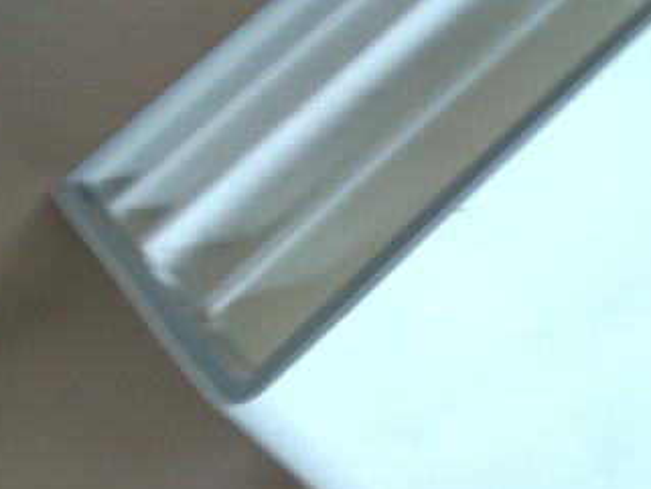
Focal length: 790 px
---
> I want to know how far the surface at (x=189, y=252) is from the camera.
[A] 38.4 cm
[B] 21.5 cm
[A]
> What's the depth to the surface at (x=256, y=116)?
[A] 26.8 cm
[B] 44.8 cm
[B]
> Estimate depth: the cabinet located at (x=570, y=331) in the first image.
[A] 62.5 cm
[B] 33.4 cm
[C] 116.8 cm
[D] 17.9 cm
[B]
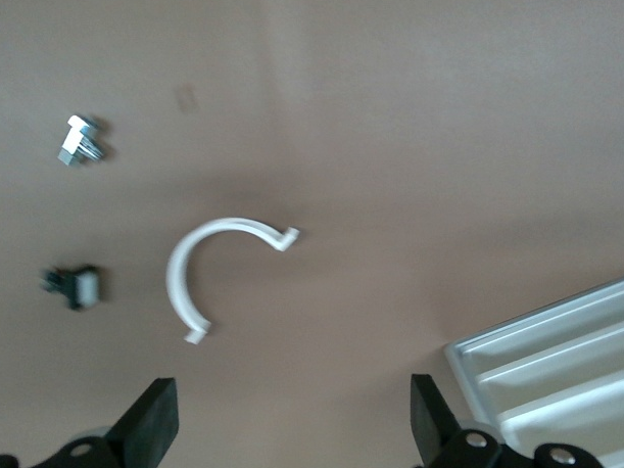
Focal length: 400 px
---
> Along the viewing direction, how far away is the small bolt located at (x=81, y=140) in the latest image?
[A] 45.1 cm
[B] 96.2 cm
[A]
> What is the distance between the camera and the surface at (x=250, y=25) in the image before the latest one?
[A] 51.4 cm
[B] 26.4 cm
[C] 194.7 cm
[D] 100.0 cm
[A]
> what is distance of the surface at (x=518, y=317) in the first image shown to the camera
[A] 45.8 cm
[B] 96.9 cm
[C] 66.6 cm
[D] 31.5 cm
[D]
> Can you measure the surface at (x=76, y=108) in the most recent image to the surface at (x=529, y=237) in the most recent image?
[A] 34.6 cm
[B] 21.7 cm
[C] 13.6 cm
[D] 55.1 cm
[D]
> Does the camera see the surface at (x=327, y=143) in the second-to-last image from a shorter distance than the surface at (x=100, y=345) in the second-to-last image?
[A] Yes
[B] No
[A]
